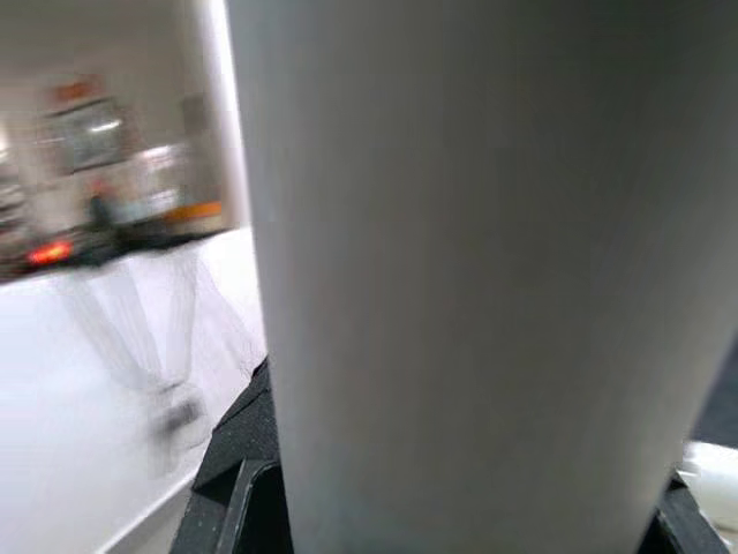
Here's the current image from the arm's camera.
depth to the spot at (564,327)	5cm.
the spot at (427,257) observed depth	5cm.
line length the spot at (239,64) to the spot at (497,104)	3cm.
depth of the spot at (497,104)	4cm.
the spot at (378,231) ↔ the spot at (318,290) distance	1cm.
the spot at (503,267) / the spot at (564,327) distance	1cm.
the spot at (318,290) depth	5cm.
the spot at (239,64) camera depth	5cm.
